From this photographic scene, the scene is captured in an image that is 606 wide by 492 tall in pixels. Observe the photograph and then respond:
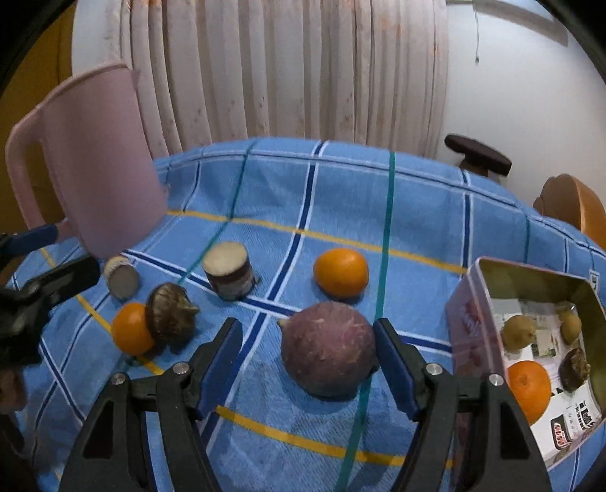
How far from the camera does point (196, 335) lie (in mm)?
141

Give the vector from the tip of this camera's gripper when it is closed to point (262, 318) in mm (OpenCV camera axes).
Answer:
(-30, 3, 25)

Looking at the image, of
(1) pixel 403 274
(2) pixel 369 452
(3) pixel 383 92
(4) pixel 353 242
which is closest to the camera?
(2) pixel 369 452

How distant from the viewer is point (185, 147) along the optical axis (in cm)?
71.6

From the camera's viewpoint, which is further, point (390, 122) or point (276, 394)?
point (390, 122)

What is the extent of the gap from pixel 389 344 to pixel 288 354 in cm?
4.7

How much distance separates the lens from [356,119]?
3.676 feet

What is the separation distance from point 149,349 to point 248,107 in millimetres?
952

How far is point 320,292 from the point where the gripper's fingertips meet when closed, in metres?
0.044

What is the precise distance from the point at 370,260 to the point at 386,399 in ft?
0.365

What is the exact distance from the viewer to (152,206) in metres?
0.230

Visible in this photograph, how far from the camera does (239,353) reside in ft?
0.439

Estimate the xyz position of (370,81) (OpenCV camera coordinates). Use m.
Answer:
(0.372, -1.028, 1.005)

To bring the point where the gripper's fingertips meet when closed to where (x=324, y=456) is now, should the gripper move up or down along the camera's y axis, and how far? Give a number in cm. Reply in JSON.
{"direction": "down", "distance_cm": 6.5}

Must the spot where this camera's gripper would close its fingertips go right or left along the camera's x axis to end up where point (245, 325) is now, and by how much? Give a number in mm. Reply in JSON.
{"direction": "left", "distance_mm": 41}

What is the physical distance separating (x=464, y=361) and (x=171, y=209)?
340mm

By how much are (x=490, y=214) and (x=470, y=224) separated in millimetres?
27

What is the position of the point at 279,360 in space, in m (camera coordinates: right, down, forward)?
(-0.016, 0.060, 0.132)

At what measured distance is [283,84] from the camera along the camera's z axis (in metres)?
0.806

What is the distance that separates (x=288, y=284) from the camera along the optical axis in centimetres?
17.5

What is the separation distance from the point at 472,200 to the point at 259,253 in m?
0.205

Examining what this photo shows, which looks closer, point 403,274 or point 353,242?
point 403,274

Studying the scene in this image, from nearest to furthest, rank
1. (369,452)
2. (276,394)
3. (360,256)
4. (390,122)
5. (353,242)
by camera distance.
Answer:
(369,452) → (276,394) → (360,256) → (353,242) → (390,122)

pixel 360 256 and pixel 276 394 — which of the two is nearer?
pixel 276 394

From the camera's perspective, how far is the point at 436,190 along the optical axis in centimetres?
18.5

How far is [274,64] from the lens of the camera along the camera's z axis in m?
0.734

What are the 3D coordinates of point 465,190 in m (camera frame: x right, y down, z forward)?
(0.153, -0.067, 0.177)
